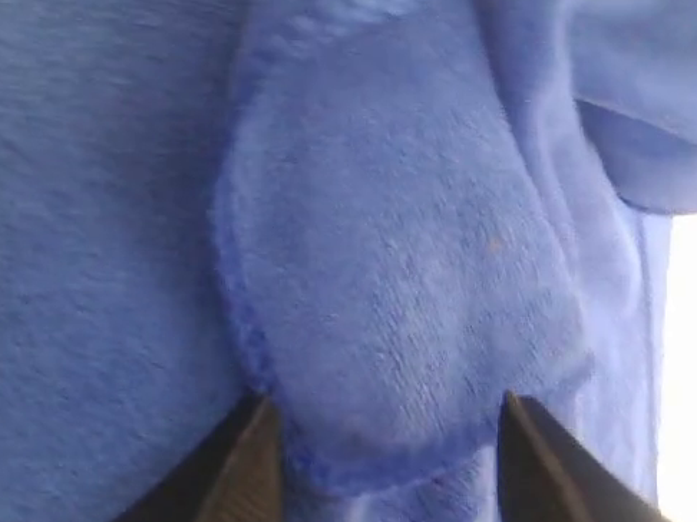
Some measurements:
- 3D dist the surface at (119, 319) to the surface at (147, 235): 0.5 inches
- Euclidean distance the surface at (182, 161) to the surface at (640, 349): 6.8 inches
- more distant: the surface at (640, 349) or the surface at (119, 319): the surface at (640, 349)
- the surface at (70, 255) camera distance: 4.1 inches
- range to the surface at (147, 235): 4.4 inches
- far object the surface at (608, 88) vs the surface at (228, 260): the surface at (608, 88)
